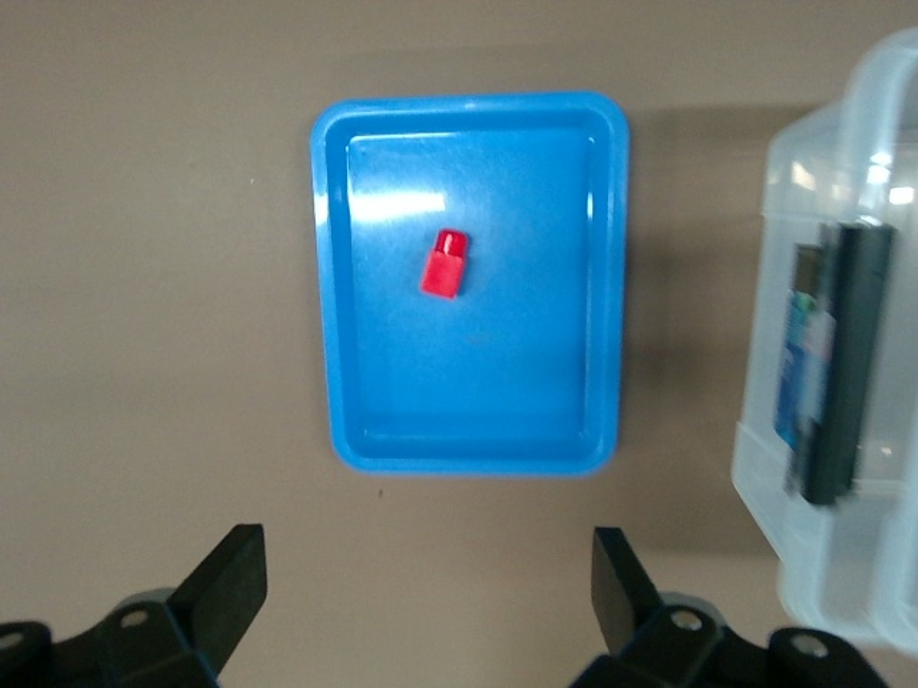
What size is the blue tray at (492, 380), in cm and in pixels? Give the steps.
Physical size ≈ 33.3 cm
Edge pixels: (469, 96), (469, 473)
Apparent size = 473 − 96 = 377 px
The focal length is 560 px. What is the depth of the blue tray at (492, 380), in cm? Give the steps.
Distance = focal length × physical size ÷ apparent size = 560 × 33.3 ÷ 377 = 49.5 cm
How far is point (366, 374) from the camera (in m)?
0.538
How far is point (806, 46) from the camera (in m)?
0.454
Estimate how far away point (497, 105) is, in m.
0.449
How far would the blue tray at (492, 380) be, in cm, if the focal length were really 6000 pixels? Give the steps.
Distance = focal length × physical size ÷ apparent size = 6000 × 33.3 ÷ 377 = 530.0 cm
